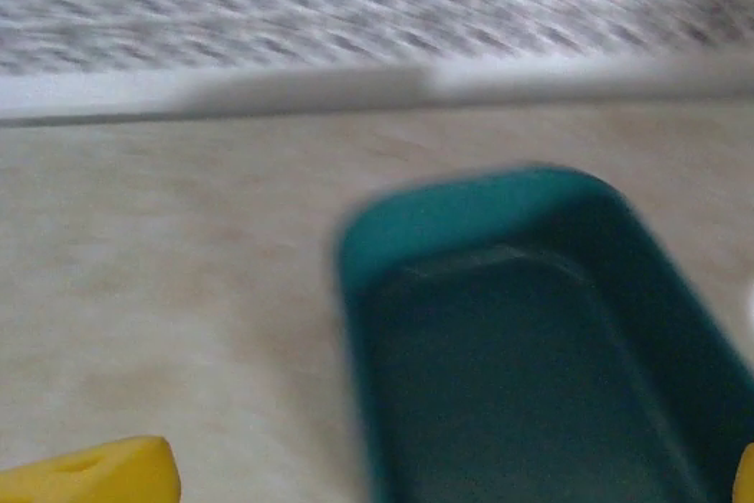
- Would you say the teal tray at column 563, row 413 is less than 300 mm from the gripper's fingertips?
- yes
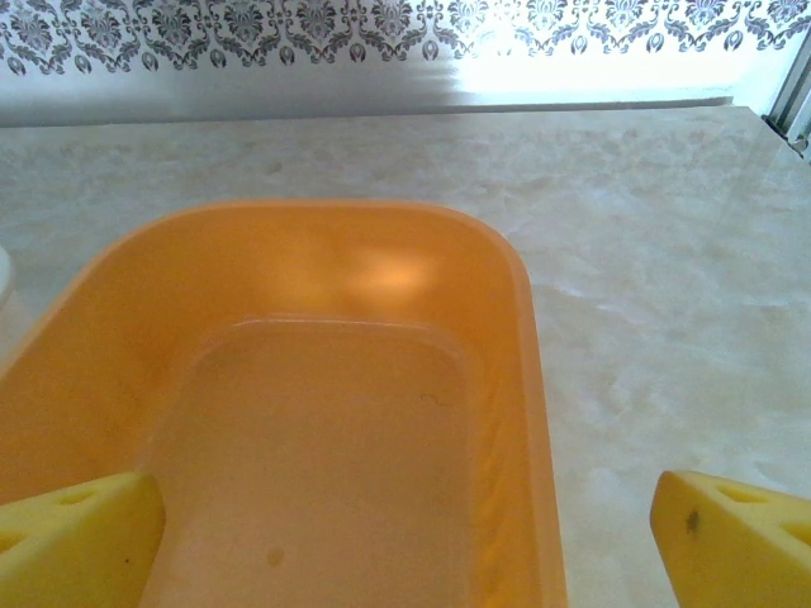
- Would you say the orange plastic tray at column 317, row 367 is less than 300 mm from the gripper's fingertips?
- yes
